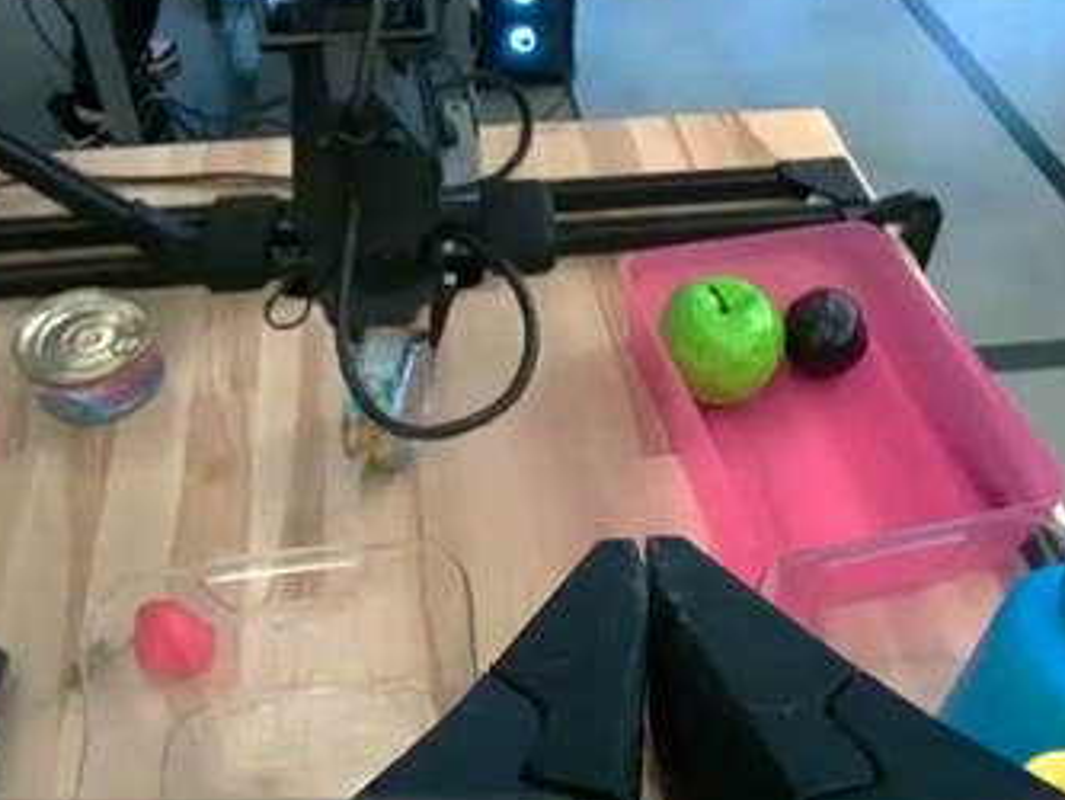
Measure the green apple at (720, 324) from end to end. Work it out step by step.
Physical span ≈ 7.8 cm
Opposite edges: (698, 279), (754, 391)
Apparent span = √((754 - 698)² + (391 - 279)²) = 125 px
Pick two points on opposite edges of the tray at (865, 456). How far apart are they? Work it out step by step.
Physical span ≈ 19.7 cm
Opposite edges: (667, 428), (986, 374)
Apparent span = √((986 - 667)² + (428 - 374)²) = 324 px
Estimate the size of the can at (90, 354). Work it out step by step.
Physical span ≈ 7.5 cm
Opposite edges: (33, 384), (147, 326)
Apparent span = √((147 - 33)² + (384 - 326)²) = 128 px
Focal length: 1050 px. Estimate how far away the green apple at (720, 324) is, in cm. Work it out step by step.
Depth = focal length · physical span / apparent span = 1050 · 7.8 / 125 = 65.5 cm
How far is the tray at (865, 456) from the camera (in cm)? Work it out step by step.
Depth = focal length · physical span / apparent span = 1050 · 19.7 / 324 = 63.8 cm
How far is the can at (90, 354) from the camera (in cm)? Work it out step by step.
Depth = focal length · physical span / apparent span = 1050 · 7.5 / 128 = 61.5 cm
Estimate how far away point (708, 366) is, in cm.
64.5
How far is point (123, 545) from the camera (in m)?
0.599
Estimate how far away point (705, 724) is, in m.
0.080
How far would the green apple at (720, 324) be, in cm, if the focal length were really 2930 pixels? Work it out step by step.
Depth = focal length · physical span / apparent span = 2930 · 7.8 / 125 = 182.8 cm
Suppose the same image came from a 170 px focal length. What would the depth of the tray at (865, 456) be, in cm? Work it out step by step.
Depth = focal length · physical span / apparent span = 170 · 19.7 / 324 = 10.3 cm
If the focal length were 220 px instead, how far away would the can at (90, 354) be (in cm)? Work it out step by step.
Depth = focal length · physical span / apparent span = 220 · 7.5 / 128 = 12.9 cm
